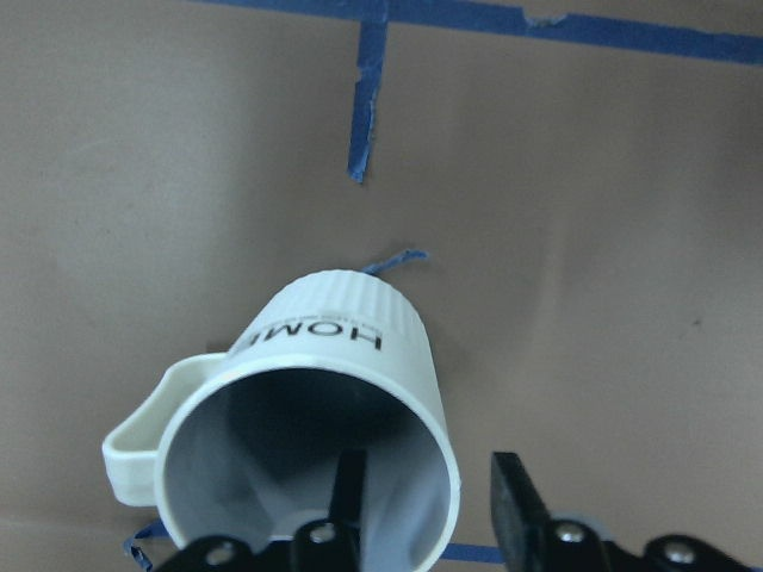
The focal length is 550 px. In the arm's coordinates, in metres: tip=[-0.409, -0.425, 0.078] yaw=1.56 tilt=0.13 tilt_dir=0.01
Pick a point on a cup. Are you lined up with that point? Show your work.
Cup: at (234, 443)
Spot straight below the gripper: (427, 484)
Gap right in the picture ≈ -0.066 m
Gap up in the picture ≈ -0.006 m, ignoring height (the point only appears above the landing spot because of the viewpoint)
Picture right, in the arm's axes = (cos(yaw), sin(yaw)) = (cos(1.56), sin(1.56)) = (0.011, 1.000)
Picture up, in the arm's axes = (-sin(yaw), cos(yaw)) = (-1.000, 0.011)
Move = gap right · picture right + gap up · picture up = -0.066 · (0.011, 1.000) + (-0.006) · (-1.000, 0.011) = (0.005, -0.066) m
Goal = tip + move = (-0.409, -0.425) + (0.005, -0.066) = (-0.404, -0.491) m
Length of the move = √(0.005² + (-0.066)²) = 0.066 m
Lined up (within 0.02 m)? 0.066 ≥ 0.02, so no
